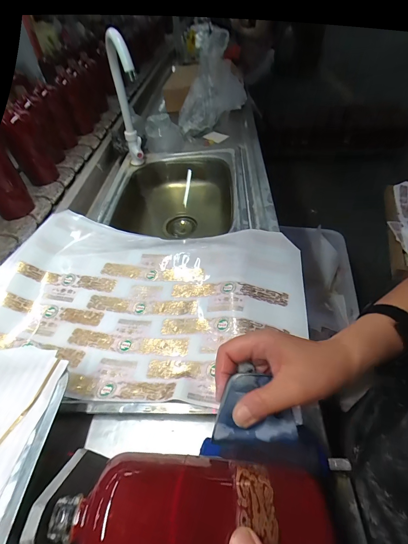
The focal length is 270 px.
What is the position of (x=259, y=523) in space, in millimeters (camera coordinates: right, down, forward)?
(36, 163, 178)

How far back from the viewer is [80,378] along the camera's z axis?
1.270ft

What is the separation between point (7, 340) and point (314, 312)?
0.836 metres

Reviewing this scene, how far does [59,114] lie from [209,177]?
1.637 feet

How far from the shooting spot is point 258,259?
19.42 inches

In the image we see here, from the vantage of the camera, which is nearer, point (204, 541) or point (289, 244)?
point (204, 541)

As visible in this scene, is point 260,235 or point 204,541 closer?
point 204,541

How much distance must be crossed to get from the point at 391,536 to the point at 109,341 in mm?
388

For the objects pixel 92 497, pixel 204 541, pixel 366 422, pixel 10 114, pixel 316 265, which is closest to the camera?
pixel 204 541

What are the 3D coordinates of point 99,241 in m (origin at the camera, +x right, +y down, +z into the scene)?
(-0.220, -0.064, 0.582)

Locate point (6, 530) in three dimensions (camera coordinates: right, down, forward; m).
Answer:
(-0.167, 0.219, 0.232)

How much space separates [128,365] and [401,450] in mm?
320

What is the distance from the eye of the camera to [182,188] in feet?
2.710

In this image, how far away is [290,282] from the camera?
456mm

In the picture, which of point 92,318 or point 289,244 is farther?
point 289,244

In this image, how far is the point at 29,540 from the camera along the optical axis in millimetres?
181

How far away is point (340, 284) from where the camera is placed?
105.1 cm

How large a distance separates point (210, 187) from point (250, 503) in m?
0.750

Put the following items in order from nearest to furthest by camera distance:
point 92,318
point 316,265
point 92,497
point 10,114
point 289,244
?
point 92,497 < point 92,318 < point 289,244 < point 10,114 < point 316,265

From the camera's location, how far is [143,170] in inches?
33.71

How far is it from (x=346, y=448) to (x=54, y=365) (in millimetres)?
372

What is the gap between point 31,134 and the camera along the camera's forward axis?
67.9cm

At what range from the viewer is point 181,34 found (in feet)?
5.381
